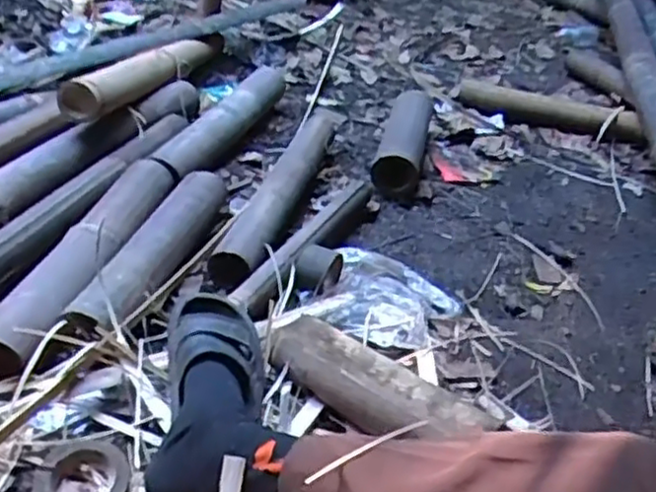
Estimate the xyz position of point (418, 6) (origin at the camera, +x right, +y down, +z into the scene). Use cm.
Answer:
(32.3, -85.2, 256.2)

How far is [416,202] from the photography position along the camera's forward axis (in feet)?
4.300

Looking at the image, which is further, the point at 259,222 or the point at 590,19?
the point at 590,19

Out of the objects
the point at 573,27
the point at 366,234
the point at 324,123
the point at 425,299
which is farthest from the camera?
the point at 573,27

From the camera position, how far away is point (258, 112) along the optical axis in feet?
4.922

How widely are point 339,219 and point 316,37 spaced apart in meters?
0.963

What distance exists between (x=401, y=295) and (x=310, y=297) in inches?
5.65

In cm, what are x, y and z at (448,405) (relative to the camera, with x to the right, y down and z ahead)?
(13.2, 17.5, 79.0)

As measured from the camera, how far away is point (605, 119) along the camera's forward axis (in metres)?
1.616

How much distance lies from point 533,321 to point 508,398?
17.9 centimetres

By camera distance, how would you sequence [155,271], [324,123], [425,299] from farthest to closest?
[324,123], [425,299], [155,271]

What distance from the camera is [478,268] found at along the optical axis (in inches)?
45.55

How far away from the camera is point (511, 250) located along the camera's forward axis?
120.4cm

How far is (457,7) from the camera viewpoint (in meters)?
2.610

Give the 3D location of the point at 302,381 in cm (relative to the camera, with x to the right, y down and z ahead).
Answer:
(-3.0, 16.1, 86.9)

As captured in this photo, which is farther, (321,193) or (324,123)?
(324,123)

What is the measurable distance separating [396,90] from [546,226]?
2.163ft

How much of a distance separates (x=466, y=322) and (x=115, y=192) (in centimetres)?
54.9

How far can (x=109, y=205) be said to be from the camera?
1.071 meters

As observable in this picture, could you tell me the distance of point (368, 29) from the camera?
2.181 meters

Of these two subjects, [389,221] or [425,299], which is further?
[389,221]

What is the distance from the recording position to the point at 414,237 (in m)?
1.219

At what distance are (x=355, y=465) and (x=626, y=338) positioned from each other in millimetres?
582
